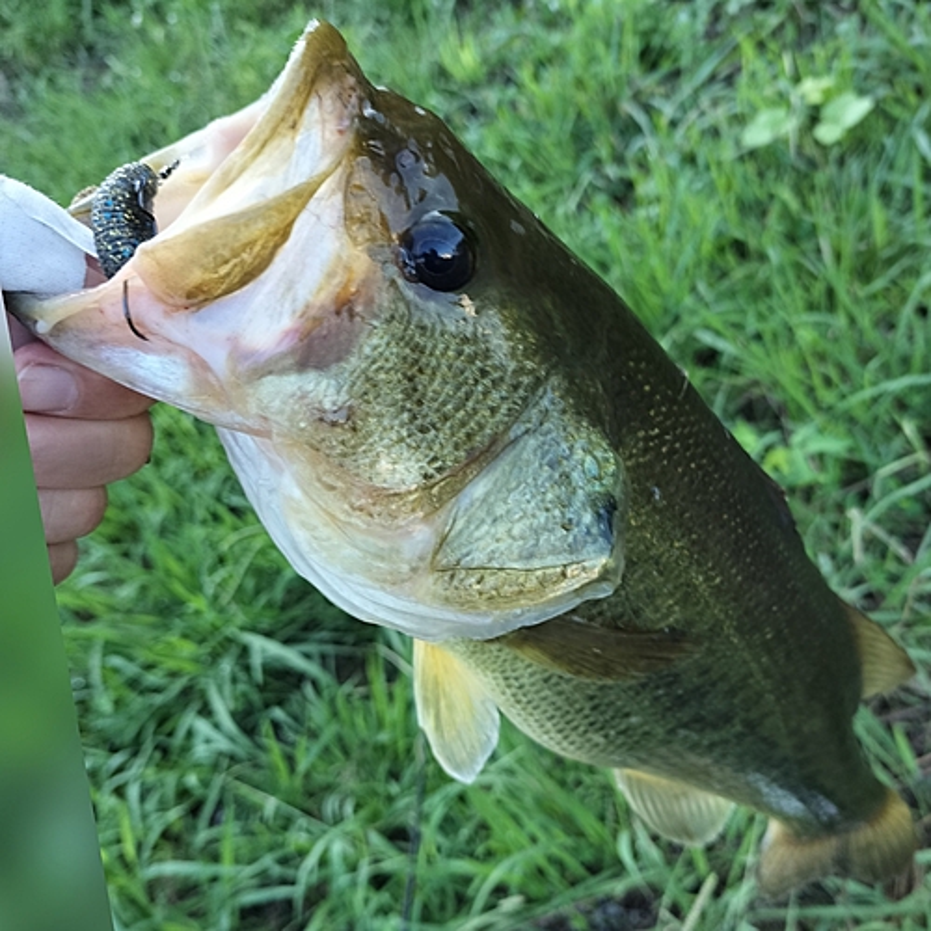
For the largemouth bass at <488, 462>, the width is 12.2 centimeters.
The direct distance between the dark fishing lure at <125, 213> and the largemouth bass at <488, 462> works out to 12.7 centimeters.
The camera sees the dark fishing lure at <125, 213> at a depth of 44.9 centimeters.
